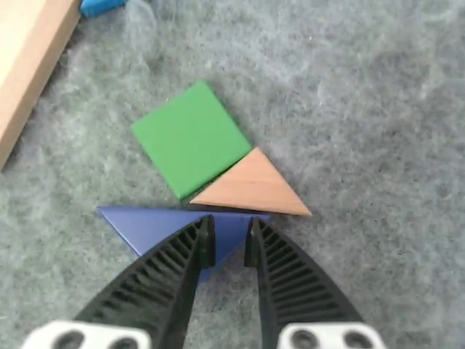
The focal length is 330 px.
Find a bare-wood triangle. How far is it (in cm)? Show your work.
Pixel: (251, 187)
Opposite edges: (250, 209), (257, 148)
Apparent size = √((257 − 250)² + (209 − 148)²) = 61 px
Physical size ≈ 2.5 cm
Depth = focal length × physical size ÷ apparent size = 330 × 2.5 ÷ 61 = 13.5 cm
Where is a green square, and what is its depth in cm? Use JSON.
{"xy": [192, 137], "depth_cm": 13.1}
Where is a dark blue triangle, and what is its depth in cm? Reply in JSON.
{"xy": [156, 227], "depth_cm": 12.7}
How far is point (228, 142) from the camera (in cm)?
13.1
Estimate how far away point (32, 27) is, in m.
0.134
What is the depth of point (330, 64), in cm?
14.4
